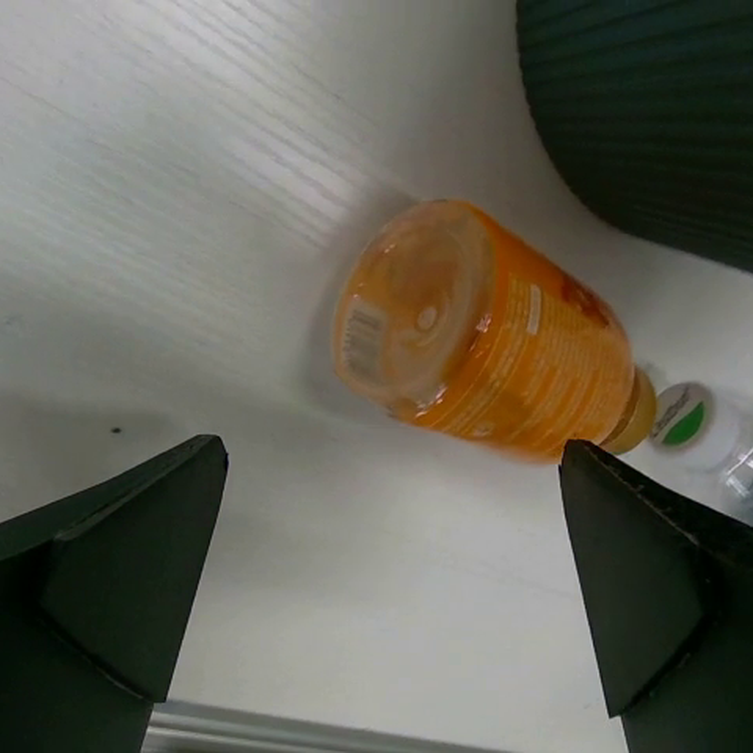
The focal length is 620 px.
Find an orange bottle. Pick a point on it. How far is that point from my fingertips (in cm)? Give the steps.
Where the fingertips would meet: pixel (389, 451), depth ≈ 14.9 cm
Orange bottle: pixel (487, 336), depth ≈ 14.4 cm
Forward = object depth − fingertip depth = 14.4 − 14.9 = -0.5 cm
Right of the fingertips ≈ 2.3 cm
Down from the fingertips ≈ -2.7 cm
Total distance = √(forward² + right² + down²) = √((-0.5)² + 2.3² + (-2.7)²) = 3.6 cm
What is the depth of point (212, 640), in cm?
23.1
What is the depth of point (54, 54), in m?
0.15
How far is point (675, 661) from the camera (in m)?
0.09
